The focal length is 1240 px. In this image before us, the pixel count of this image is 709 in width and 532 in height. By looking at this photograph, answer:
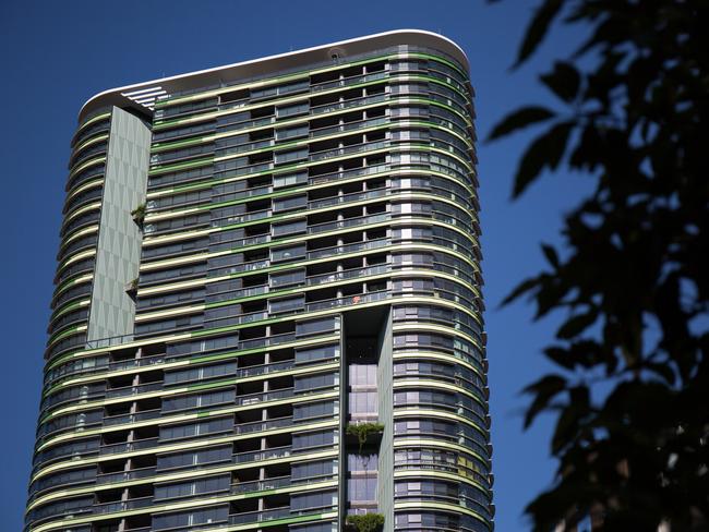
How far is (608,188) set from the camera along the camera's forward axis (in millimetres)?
8250

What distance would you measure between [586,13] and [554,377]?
7.80ft

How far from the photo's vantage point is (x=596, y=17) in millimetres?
7930

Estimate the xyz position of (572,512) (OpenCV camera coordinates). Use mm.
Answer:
(1435, 1629, 8172)

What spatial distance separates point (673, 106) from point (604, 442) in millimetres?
2281

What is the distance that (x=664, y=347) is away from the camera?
830 centimetres

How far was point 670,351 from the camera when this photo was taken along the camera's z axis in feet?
27.2

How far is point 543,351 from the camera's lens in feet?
27.7

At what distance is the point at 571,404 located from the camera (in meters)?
7.95

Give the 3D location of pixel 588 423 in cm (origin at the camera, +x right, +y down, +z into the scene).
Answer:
(147, 99, 779)

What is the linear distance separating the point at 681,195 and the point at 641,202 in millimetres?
283

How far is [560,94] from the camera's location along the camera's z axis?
7.80m

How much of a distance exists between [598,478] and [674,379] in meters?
0.95

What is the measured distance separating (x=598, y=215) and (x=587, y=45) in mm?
1085

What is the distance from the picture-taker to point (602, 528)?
26.0ft

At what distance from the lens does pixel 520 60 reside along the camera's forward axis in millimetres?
7621

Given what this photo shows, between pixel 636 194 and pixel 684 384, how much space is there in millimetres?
1343

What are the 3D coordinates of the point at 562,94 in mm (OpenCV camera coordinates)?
(1309, -1082, 7809)
